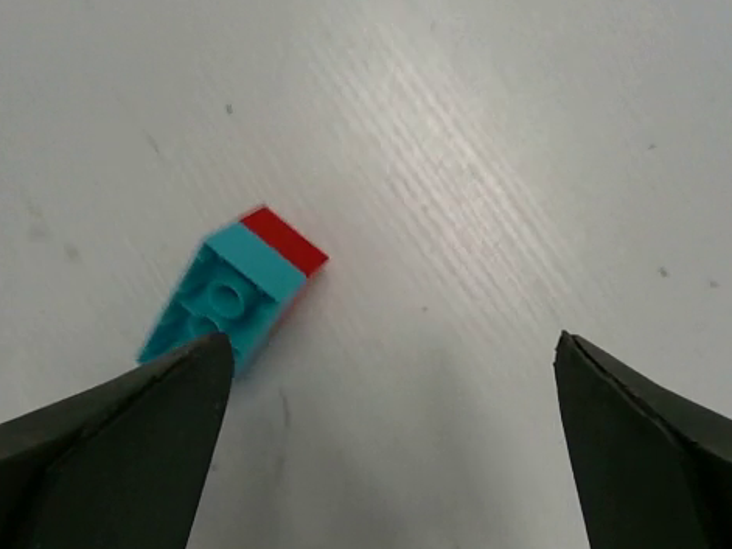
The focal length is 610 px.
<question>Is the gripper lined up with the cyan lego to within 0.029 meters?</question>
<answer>No</answer>
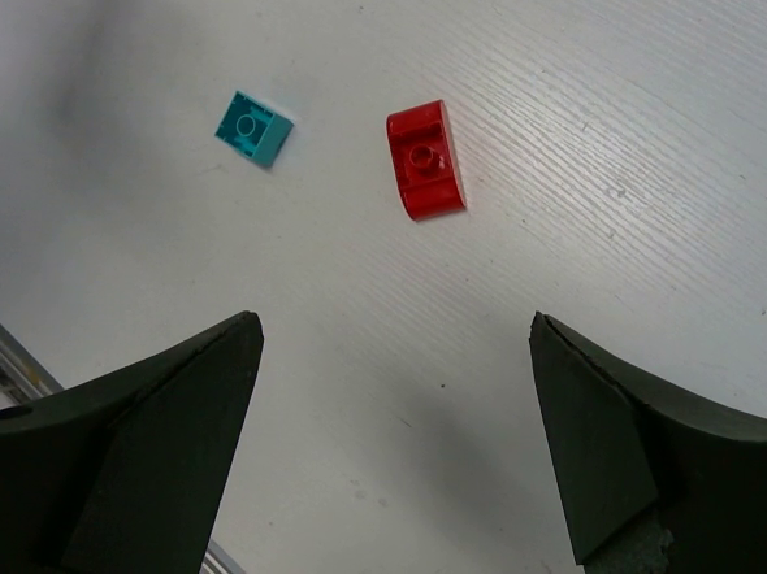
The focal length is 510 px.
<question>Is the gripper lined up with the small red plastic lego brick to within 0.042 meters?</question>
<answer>No</answer>
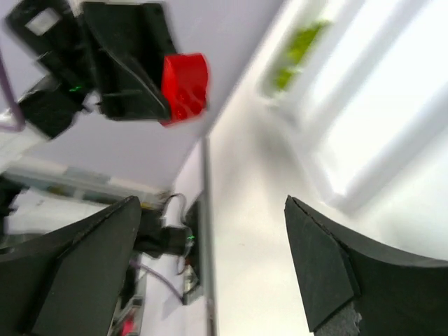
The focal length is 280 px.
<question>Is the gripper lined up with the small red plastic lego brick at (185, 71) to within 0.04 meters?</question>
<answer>Yes</answer>
